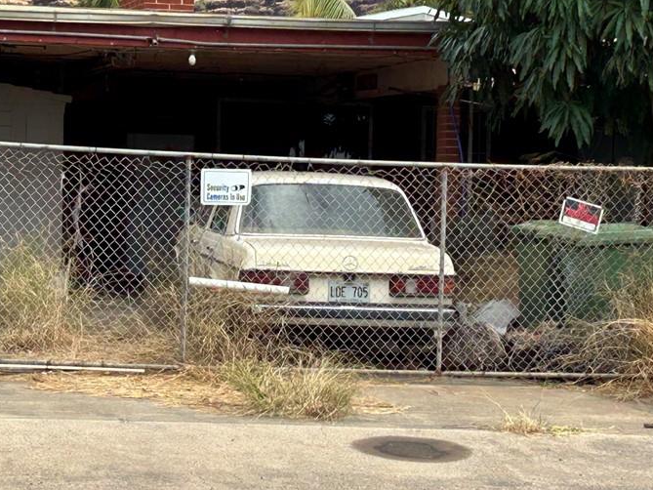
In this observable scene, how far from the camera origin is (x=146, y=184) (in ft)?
57.4

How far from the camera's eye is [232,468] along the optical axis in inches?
320

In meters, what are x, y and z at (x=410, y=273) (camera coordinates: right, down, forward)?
(0.64, 0.22, 10.87)

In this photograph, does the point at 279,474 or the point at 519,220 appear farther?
the point at 519,220

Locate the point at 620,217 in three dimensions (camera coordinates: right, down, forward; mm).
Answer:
(2576, -245, 12436)

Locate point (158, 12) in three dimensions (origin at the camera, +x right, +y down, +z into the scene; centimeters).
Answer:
(-170, -235, 1425)

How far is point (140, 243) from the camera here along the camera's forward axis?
607 inches

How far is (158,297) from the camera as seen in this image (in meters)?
11.4

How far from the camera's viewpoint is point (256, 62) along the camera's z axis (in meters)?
16.7

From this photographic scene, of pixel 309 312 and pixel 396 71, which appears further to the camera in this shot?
pixel 396 71

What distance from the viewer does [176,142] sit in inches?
797

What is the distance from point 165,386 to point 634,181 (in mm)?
4232

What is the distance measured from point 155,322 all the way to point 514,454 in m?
3.68

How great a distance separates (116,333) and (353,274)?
6.85 ft

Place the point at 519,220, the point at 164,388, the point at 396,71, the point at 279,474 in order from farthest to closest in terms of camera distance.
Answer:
the point at 396,71 → the point at 519,220 → the point at 164,388 → the point at 279,474

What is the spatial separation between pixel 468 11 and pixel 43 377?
17.5ft

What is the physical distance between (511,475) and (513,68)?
6.34 m

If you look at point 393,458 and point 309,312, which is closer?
point 393,458

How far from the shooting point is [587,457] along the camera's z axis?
877cm

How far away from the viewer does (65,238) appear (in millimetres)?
16378

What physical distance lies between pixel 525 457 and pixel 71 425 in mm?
2838

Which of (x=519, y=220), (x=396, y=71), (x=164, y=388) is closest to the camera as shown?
(x=164, y=388)

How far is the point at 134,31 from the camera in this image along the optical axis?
46.4 ft
